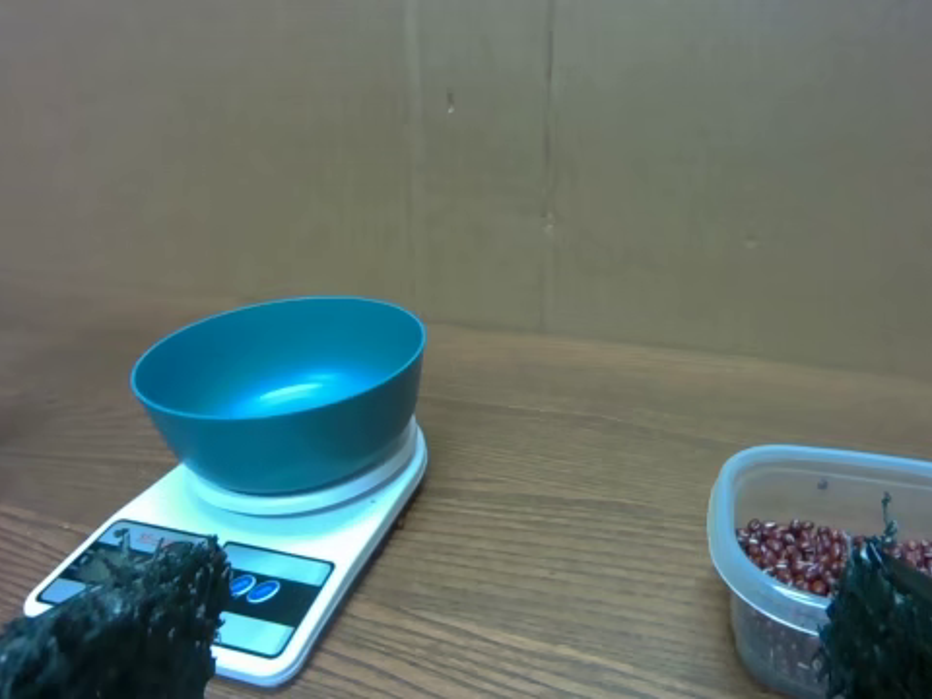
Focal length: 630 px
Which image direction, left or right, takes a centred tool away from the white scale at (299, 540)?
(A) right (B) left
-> A
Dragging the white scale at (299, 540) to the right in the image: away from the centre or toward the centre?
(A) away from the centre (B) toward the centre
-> B
